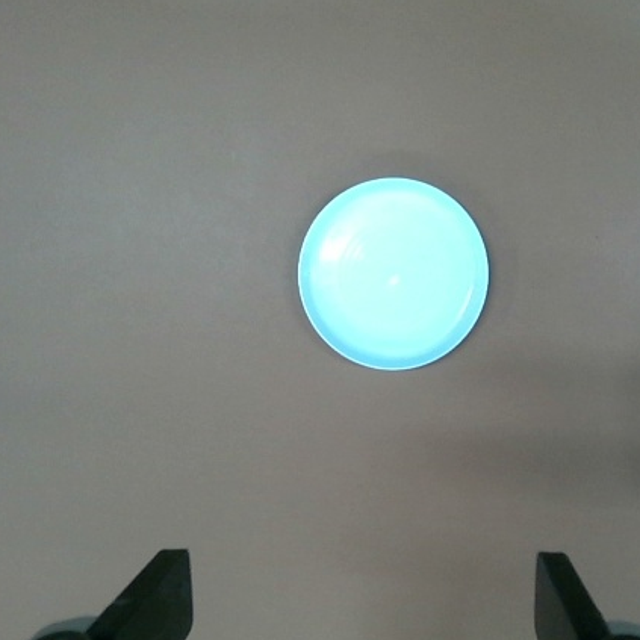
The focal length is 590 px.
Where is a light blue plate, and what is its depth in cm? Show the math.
Location: (392, 267)
Opposite edges: (393, 179), (393, 369)
Span in pixels = 369 - 179 = 190 px
Real span: about 18.5 cm
Distance from the camera = focal length * real span / span in pixels = 590 * 18.5 / 190 = 57.4 cm
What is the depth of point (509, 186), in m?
0.577
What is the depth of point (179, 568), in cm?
14.3
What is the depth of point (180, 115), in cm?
57.4
